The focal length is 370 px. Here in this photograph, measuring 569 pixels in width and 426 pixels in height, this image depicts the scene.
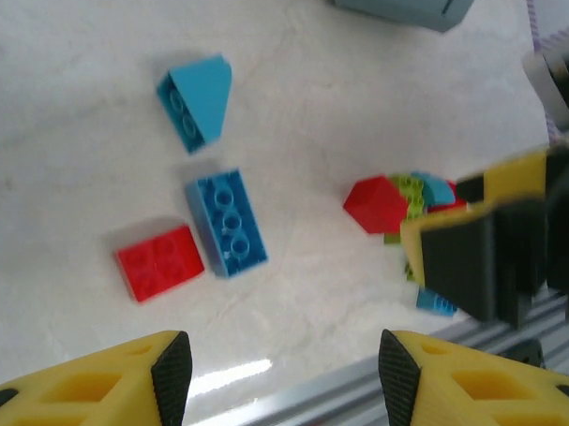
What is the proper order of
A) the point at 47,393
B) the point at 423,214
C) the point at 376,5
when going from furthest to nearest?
the point at 423,214
the point at 376,5
the point at 47,393

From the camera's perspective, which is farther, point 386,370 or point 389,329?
point 389,329

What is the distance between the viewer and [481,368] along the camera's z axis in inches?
2.71

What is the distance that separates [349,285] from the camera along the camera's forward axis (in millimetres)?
306

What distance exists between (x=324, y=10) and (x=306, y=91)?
0.086 metres

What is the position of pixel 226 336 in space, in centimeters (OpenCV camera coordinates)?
(-3.8, 8.2, 24.2)

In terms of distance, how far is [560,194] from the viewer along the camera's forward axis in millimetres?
158

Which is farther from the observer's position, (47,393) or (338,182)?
(338,182)

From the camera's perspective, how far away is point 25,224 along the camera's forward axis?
0.189m

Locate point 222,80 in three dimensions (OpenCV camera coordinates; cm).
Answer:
(-3.8, -8.3, 22.8)

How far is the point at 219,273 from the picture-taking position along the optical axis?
232mm

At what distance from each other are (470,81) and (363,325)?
338mm

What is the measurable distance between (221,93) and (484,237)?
16.6 cm

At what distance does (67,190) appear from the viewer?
7.92 inches

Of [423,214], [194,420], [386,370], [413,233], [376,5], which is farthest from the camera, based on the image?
[423,214]

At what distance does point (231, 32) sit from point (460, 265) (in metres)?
0.223

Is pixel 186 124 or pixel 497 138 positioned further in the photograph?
pixel 497 138

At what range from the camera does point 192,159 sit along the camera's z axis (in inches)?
9.58

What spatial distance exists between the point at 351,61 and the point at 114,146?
0.227 metres

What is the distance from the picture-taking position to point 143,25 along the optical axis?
236 mm

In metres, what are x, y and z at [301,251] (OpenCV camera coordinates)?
(0.013, 0.030, 0.284)

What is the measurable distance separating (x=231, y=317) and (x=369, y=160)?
0.188m

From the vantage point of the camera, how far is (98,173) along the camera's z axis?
0.211m
